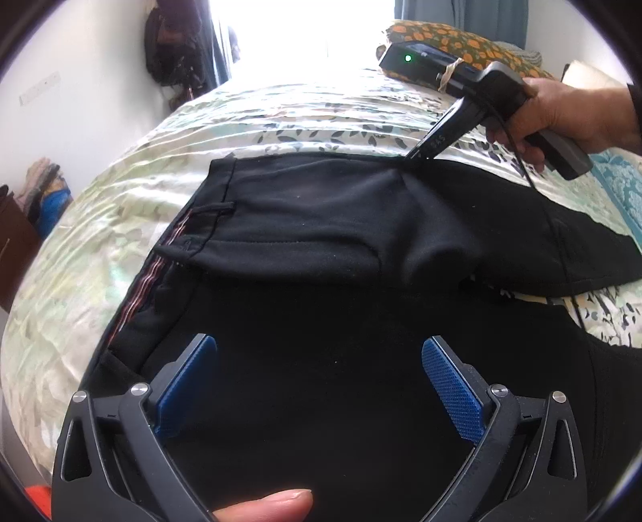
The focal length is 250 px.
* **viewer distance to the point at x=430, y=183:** 0.242 m
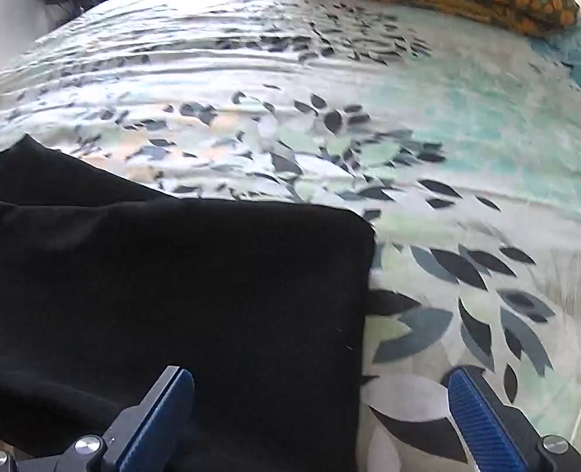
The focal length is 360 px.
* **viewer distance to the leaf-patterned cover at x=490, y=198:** 0.282 m
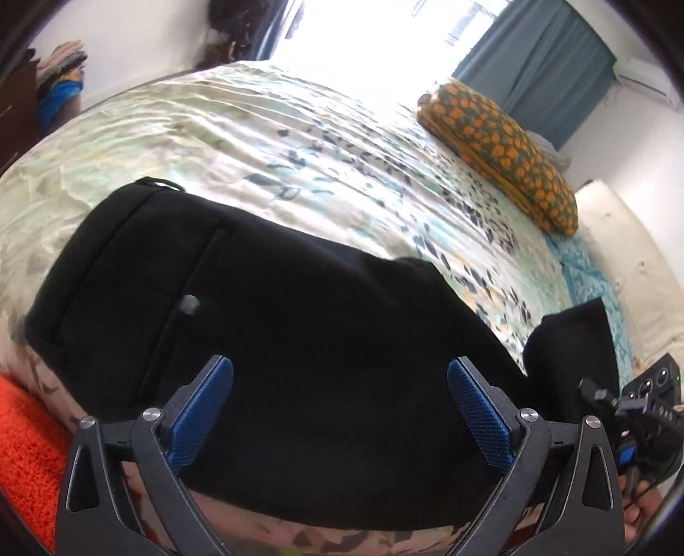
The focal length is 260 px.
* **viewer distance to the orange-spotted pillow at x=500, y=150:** 0.800 m
